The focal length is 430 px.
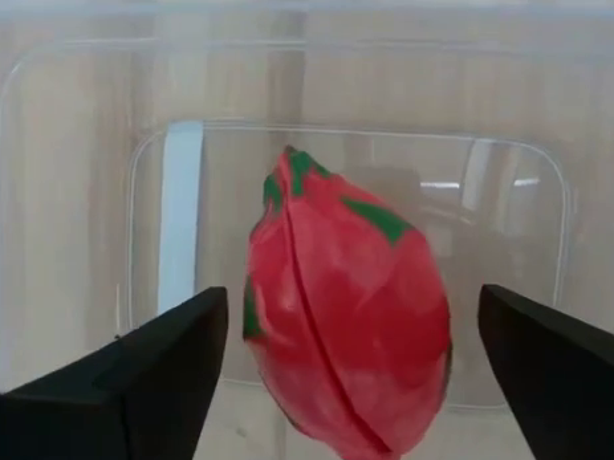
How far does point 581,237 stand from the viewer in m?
0.121

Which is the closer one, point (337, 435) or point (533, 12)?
point (337, 435)

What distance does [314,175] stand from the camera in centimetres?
9.8

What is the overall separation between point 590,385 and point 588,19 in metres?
0.102

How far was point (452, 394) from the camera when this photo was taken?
0.129 m

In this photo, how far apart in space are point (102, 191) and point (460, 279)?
11.6 cm

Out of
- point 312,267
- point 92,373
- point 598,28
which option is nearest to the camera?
point 92,373

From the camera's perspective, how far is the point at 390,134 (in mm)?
126

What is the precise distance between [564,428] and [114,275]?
0.129 metres

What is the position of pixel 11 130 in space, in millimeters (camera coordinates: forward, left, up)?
(143, 99, 33)

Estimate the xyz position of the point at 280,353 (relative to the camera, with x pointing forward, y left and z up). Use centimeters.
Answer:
(9.2, 0.6, -2.6)

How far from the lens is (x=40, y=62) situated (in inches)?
5.50

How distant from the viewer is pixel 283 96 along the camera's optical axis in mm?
130

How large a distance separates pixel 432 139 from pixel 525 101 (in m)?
0.028

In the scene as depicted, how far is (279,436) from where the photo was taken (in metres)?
0.137

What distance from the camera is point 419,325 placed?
91mm

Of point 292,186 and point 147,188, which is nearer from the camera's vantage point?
point 292,186

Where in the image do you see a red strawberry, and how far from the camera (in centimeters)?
[346, 340], 8.8 centimeters
